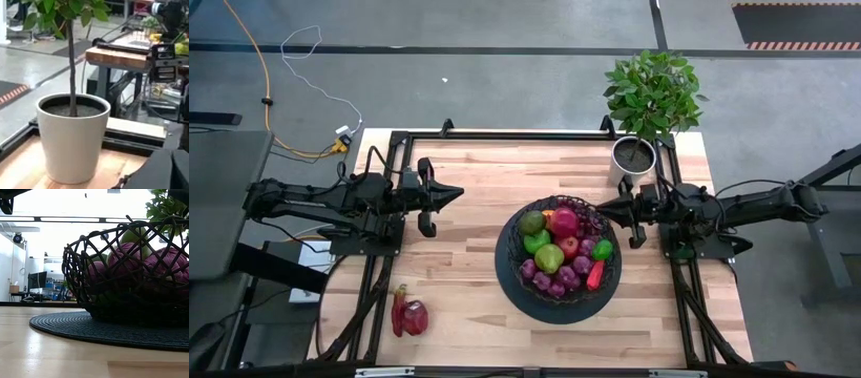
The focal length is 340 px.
What's the range from the camera to point <66, 158>? In metres, please.
Answer: about 0.623 metres
Given 0.4 metres, is point <89, 125> nearer the camera than that? (yes/no)
Answer: no
Which lies at a shorter distance from the camera: point <138, 125> or point <154, 166>?
Answer: point <154, 166>
